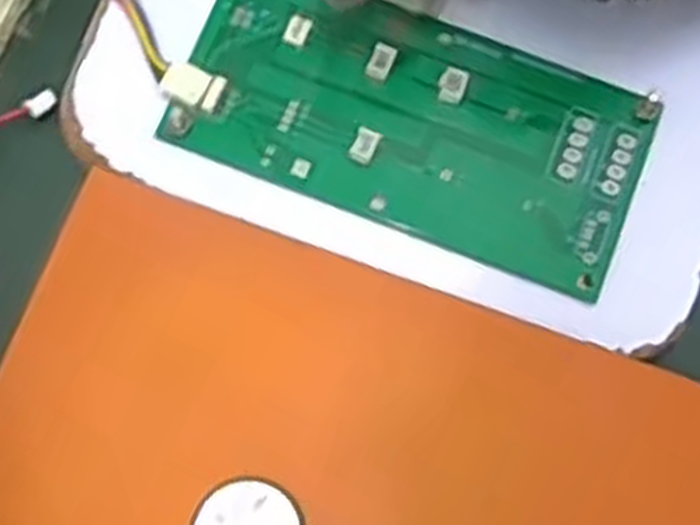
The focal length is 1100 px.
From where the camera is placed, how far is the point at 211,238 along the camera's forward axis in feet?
1.027

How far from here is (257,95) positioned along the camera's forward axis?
32.4 cm

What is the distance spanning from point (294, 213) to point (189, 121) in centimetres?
4.0

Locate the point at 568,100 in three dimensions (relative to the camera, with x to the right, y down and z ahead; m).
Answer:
(0.064, -0.047, 0.324)

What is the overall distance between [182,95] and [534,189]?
0.106 m

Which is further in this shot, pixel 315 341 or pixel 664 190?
pixel 664 190

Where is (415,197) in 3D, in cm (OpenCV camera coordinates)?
(1.9, -1.9, 31.7)

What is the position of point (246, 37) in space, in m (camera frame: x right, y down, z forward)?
(-0.031, -0.067, 0.329)

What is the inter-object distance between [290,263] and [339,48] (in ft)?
0.220

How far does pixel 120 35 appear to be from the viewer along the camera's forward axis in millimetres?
329

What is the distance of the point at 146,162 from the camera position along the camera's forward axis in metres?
0.320

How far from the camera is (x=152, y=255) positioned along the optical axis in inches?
12.22

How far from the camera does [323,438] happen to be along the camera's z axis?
295 millimetres

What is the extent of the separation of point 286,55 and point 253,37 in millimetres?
11

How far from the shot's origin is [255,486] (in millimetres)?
291

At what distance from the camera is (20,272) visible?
1.791 feet

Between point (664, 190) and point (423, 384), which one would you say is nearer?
point (423, 384)

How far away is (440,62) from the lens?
0.325 meters

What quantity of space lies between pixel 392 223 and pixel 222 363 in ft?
0.206
